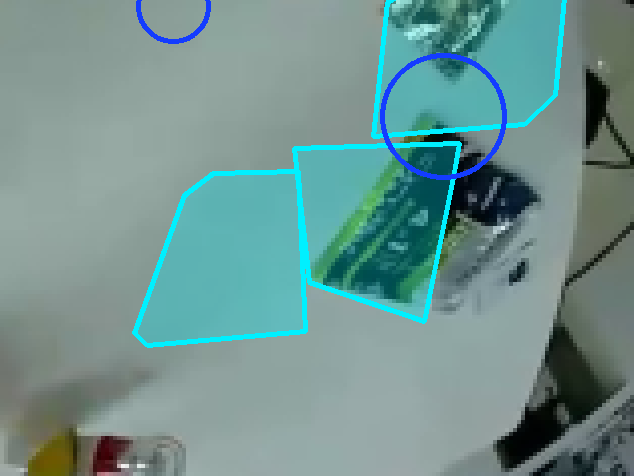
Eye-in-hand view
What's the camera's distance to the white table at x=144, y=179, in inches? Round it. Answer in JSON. {"result_in": 8}
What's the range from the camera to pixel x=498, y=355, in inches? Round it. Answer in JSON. {"result_in": 20}
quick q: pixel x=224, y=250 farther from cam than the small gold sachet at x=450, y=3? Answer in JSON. {"result": true}
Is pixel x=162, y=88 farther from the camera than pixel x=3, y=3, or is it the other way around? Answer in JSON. {"result": "pixel x=162, y=88"}
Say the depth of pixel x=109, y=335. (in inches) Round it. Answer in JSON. {"result_in": 10}
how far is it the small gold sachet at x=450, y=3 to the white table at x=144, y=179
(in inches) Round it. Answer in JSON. {"result_in": 7}
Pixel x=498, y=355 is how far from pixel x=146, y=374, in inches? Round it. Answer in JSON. {"result_in": 16}
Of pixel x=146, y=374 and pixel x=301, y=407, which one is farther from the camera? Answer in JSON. {"result": "pixel x=301, y=407"}
